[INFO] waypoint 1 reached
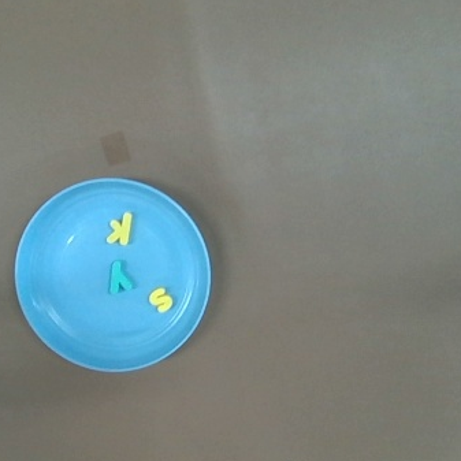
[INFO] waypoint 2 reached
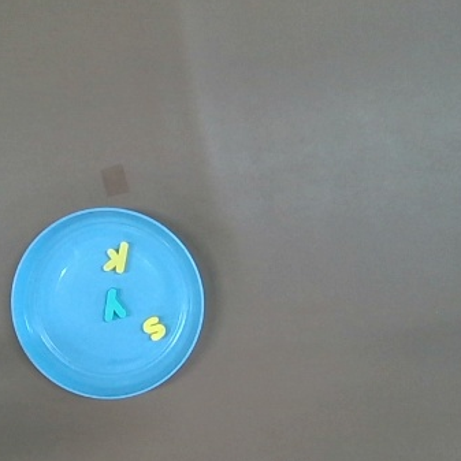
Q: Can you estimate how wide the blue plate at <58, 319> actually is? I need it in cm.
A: 20 cm
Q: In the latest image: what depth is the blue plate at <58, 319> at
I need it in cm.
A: 56 cm
